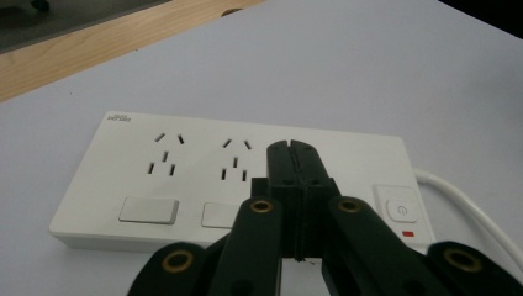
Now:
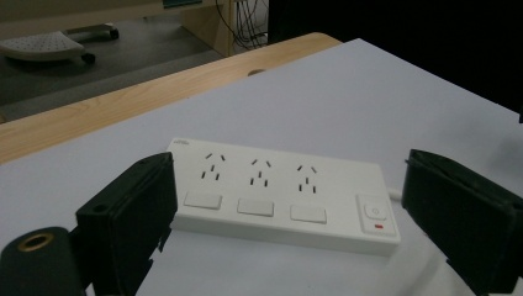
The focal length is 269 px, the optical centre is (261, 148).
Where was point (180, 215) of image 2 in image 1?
[114, 237]
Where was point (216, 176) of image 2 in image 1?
[170, 170]
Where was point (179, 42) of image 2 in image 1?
out of view
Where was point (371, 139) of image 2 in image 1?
[385, 99]
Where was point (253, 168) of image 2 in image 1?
[225, 153]
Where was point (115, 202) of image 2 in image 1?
on the gripper
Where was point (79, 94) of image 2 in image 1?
hidden
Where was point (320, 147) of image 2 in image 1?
[318, 113]
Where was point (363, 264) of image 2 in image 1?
hidden
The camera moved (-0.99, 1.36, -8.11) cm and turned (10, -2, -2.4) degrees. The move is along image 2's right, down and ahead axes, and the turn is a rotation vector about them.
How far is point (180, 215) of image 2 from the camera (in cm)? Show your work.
In image 1: (114, 237)
Lens distortion: small
With the camera's turn undone = (114, 237) rotated by (-10, 2, 2.4) degrees = (111, 284)
Shift in x = 111 − 180 = -69 px
Pixels from centre = 111 − 261 = -150 px
Depth = (focal length × move right − pixels from centre × move ahead) / shift = (269 × (-0.99) − (-150) × (-8.11)) / (-69) = (-266.31 − 1216.5) / (-69) = -1482.81 / (-69) = 21.5 cm
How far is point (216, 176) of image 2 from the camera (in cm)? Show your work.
In image 1: (170, 170)
Lens distortion: small
With the camera's turn undone = (170, 170) rotated by (-10, 2, 2.4) degrees = (176, 214)
Shift in x = 176 − 216 = -40 px
Pixels from centre = 176 − 261 = -85 px
Depth = (focal length × move right − pixels from centre × move ahead) / shift = (269 × (-0.99) − (-85) × (-8.11)) / (-40) = (-266.31 − 689.35) / (-40) = -955.66 / (-40) = 23.9 cm
